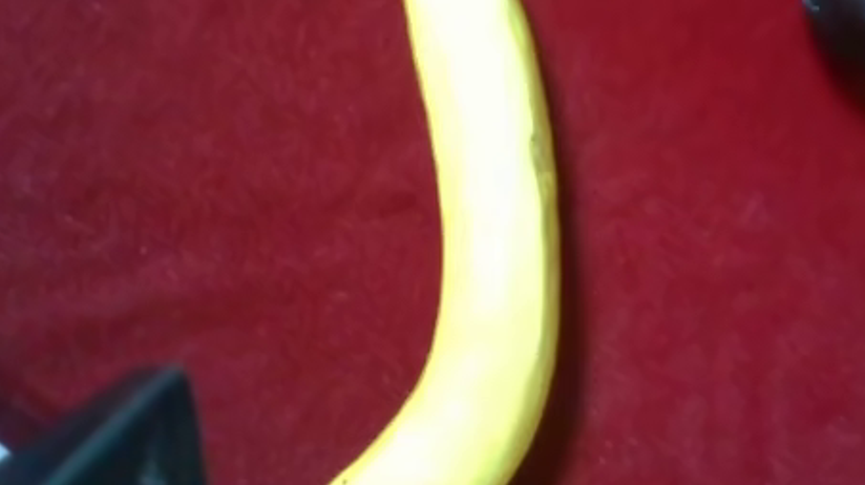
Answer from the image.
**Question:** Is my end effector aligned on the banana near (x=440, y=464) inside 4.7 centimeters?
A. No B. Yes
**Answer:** A

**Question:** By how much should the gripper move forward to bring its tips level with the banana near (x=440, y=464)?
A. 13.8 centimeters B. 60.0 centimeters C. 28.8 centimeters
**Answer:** A

